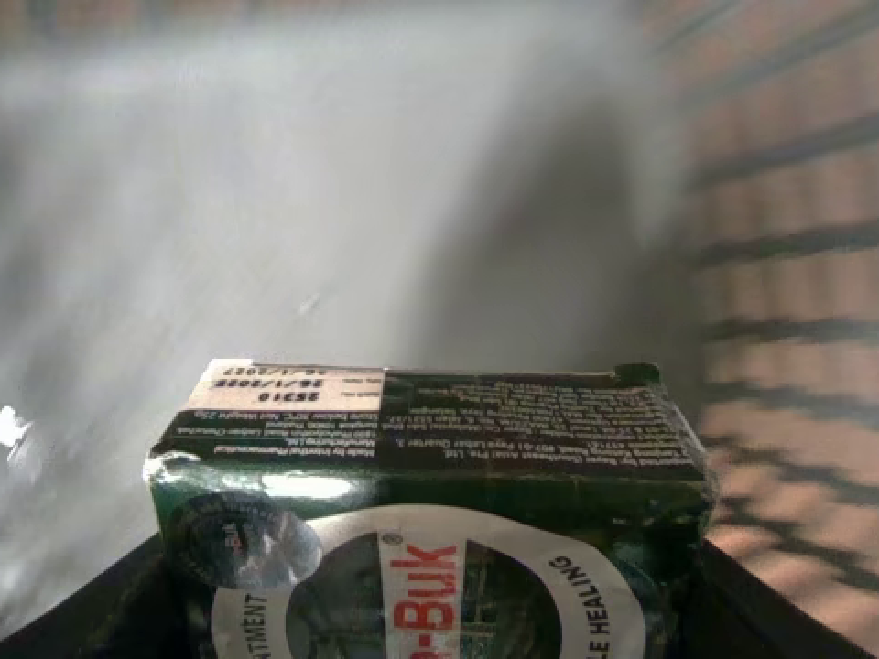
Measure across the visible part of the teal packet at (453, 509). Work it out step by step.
Actual span ≈ 6.2 cm
Edge pixels: (156, 509), (711, 509)
Span in the image = 711 - 156 = 555 px
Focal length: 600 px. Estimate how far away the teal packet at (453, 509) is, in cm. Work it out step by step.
Distance = focal length × actual span / span in the image = 600 × 6.2 / 555 = 6.7 cm
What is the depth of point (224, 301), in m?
0.240
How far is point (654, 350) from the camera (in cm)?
28.3
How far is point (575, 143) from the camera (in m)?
0.271
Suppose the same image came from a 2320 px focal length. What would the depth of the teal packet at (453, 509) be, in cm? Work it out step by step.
Distance = focal length × actual span / span in the image = 2320 × 6.2 / 555 = 25.9 cm
